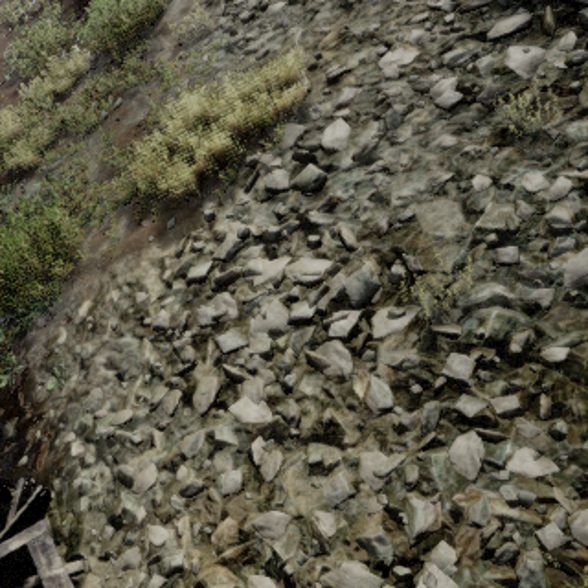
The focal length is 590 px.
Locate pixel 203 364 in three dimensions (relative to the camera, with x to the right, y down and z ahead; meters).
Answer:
(-0.59, 0.45, 3.65)

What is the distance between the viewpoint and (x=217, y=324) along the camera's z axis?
3.78 metres

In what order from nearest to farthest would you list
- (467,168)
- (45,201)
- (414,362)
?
(414,362)
(467,168)
(45,201)

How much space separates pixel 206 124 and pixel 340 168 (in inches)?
59.6

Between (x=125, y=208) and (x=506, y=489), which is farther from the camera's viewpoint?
(x=125, y=208)

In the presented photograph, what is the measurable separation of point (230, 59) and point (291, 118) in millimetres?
1313

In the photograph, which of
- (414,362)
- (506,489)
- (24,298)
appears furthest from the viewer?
(24,298)

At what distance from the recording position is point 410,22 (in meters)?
4.64

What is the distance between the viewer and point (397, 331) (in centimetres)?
319

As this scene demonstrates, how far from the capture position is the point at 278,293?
146 inches

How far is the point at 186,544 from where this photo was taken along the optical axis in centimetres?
301

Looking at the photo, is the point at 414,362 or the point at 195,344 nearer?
the point at 414,362

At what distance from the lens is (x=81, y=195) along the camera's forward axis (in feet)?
17.7

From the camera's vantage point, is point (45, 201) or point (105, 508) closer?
point (105, 508)

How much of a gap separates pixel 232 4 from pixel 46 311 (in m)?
3.60

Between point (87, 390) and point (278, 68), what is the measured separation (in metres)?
2.88

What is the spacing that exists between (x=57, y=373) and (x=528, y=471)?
3.13 m

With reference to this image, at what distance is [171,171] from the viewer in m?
4.50

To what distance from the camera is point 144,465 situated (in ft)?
11.1

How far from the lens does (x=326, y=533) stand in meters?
2.77

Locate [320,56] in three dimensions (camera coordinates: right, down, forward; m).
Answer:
(0.17, -1.88, 4.89)

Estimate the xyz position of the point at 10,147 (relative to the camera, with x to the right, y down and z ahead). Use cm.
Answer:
(-325, -166, 637)

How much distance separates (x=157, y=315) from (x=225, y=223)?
0.85m
